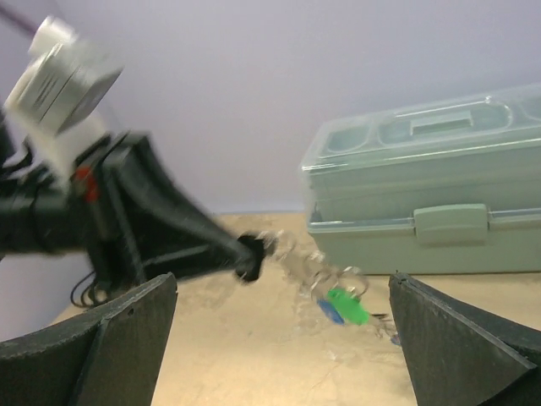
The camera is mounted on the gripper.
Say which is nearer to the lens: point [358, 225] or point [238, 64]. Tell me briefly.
Point [358, 225] is closest.
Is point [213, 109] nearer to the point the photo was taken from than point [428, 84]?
no
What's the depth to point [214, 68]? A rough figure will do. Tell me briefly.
767 millimetres.
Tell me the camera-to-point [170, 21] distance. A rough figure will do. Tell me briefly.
Its depth is about 752 millimetres.
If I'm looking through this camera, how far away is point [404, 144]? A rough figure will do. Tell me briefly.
Approximately 496 millimetres.
